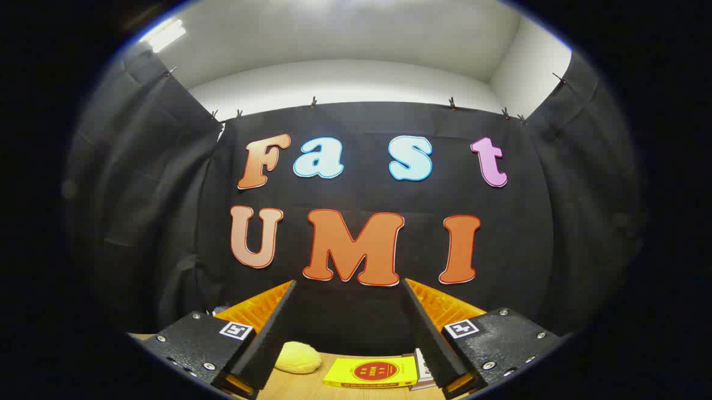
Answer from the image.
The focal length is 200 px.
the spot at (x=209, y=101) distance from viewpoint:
1.57 m.
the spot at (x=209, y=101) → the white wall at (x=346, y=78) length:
1.63 m.
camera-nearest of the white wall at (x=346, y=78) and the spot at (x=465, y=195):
The spot at (x=465, y=195).
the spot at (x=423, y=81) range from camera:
1.59 m.
